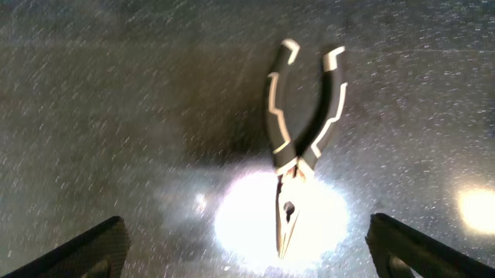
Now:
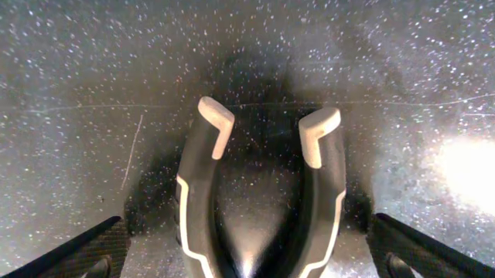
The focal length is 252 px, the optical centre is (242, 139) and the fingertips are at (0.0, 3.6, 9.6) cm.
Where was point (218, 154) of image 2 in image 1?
[290, 62]
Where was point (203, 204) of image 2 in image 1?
[282, 86]
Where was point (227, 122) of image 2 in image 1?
[295, 48]
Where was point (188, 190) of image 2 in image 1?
[277, 77]
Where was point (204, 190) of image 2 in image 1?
[284, 79]
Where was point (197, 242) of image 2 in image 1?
[278, 104]
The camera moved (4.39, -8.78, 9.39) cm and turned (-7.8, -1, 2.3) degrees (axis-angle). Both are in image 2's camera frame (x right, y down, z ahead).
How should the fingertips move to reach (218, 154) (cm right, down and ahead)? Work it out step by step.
Same point in image 1: (290, 62)
Lens distortion: small
With the camera's turn undone = (290, 62) rotated by (7.8, 1, -2.3) degrees = (293, 20)
Parallax in y = 20 - 154 = -134 px
Pixels from centre = 20 - 139 = -119 px
Depth = (focal length · move down - pixels from centre · move ahead) / parallax = (252 · (-8.78) - (-119) · 9.39) / (-134) = (-2212.56 - (-1117.41)) / (-134) = -1095.15 / (-134) = 8.2 cm
Right of the camera = (x - centre x) · depth / focal length = (218 - 242) · 8.2 / 252 = -0.8 cm
Down from the camera = (y - centre y) · depth / focal length = (154 - 139) · 8.2 / 252 = 0.5 cm
Offset = (right, down, depth) - fingertips = (-0.8, 0.5, 8.2) - (0.0, 3.6, 9.6) = (-0.8, -3.1, -1.4) cm
Between the fingers? no
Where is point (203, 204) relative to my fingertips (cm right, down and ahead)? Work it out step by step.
Same point in image 1: (282, 86)
Lens distortion: small
With the camera's turn undone = (282, 86) rotated by (7.8, 1, -2.3) degrees = (285, 47)
Parallax in y = 47 - 204 = -157 px
Pixels from centre = 47 - 139 = -92 px
Depth = (focal length · move down - pixels from centre · move ahead) / parallax = (252 · (-8.78) - (-92) · 9.39) / (-157) = (-2212.56 - (-863.88)) / (-157) = -1348.68 / (-157) = 8.6 cm
Right of the camera = (x - centre x) · depth / focal length = (203 - 242) · 8.6 / 252 = -1.3 cm
Down from the camera = (y - centre y) · depth / focal length = (204 - 139) · 8.6 / 252 = 2.2 cm
Offset = (right, down, depth) - fingertips = (-1.3, 2.2, 8.6) - (0.0, 3.6, 9.6) = (-1.3, -1.4, -1.0) cm
Between the fingers? maybe
